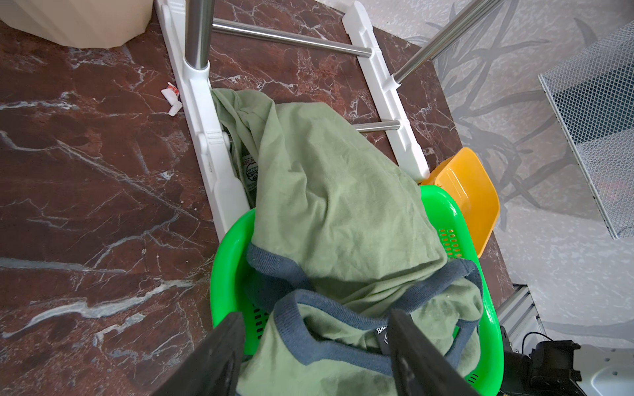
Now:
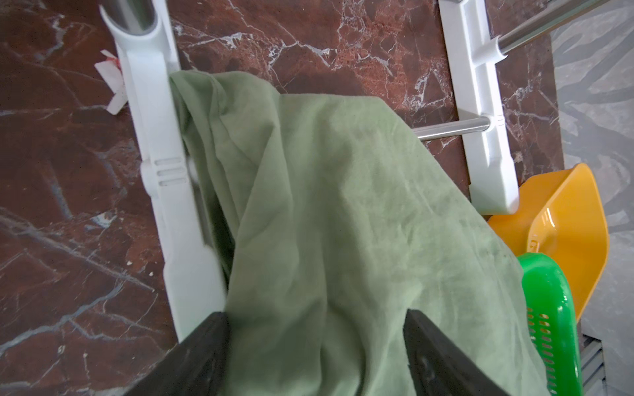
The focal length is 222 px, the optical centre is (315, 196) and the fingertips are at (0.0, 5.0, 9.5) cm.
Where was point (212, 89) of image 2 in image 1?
[234, 97]
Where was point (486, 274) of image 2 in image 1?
[390, 176]
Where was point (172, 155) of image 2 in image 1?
[215, 129]
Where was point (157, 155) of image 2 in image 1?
[207, 128]
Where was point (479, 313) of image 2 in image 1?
[386, 188]
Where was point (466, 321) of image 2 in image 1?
[379, 192]
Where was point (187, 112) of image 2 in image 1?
[222, 107]
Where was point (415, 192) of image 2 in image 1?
[348, 142]
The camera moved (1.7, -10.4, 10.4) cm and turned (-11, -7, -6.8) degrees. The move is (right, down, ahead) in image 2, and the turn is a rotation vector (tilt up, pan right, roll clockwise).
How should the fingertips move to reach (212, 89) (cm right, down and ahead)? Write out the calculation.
Same point in image 1: (234, 97)
Lens distortion: small
Corrected for the turn = (234, 97) rotated by (11, 7, 6.8) degrees = (272, 37)
Disparity in x = 272 - 212 = 60 px
Pixels from centre = 272 - 315 = -43 px
Depth = (focal length * move right - pixels from centre * move ahead) / disparity = (222 * 1.7 - (-43) * 10.4) / 60 = (377.4 - (-447.2)) / 60 = 824.6 / 60 = 13.7 cm
Right of the camera ~ -6.4 cm
Down from the camera ~ -6.2 cm
Offset = (right, down, depth) - fingertips = (-6.4, -6.2, 13.7) - (0.0, 5.0, 9.5) = (-6.4, -11.2, 4.2) cm
Between the fingers? no
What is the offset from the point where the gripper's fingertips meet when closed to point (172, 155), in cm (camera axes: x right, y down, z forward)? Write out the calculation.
Same point in image 1: (215, 129)
Lens distortion: small
Corrected for the turn = (215, 129) rotated by (11, 7, 6.8) degrees = (251, 73)
Disparity in y = 73 - 155 = -82 px
Pixels from centre = 73 - 196 = -123 px
Depth = (focal length * move down - pixels from centre * move ahead) / disparity = (222 * (-10.4) - (-123) * 10.4) / (-82) = (-2308.8 - (-1279.2)) / (-82) = -1029.6 / (-82) = 12.6 cm
Right of the camera = (x - centre x) * depth / focal length = (172 - 315) * 12.6 / 222 = -8.1 cm
Down from the camera = (y - centre y) * depth / focal length = (155 - 196) * 12.6 / 222 = -2.3 cm
Offset = (right, down, depth) - fingertips = (-8.1, -2.3, 12.6) - (0.0, 5.0, 9.5) = (-8.1, -7.3, 3.1) cm
Between the fingers? no
